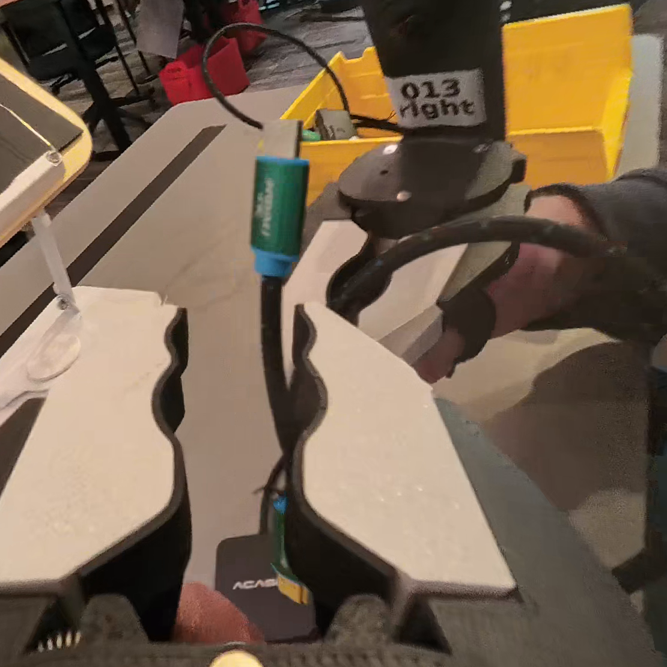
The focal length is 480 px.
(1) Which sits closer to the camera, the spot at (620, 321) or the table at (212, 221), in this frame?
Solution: the spot at (620, 321)
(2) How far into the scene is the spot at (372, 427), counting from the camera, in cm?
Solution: approx. 8.8 cm
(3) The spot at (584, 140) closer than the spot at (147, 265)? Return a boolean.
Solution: true
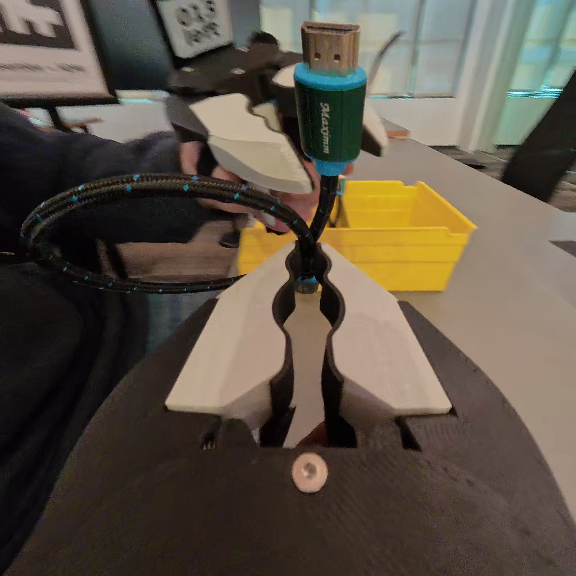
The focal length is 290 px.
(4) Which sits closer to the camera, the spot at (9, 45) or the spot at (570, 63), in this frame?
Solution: the spot at (9, 45)
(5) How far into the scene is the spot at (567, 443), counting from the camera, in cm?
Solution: approx. 22.7 cm
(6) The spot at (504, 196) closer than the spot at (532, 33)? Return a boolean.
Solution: true
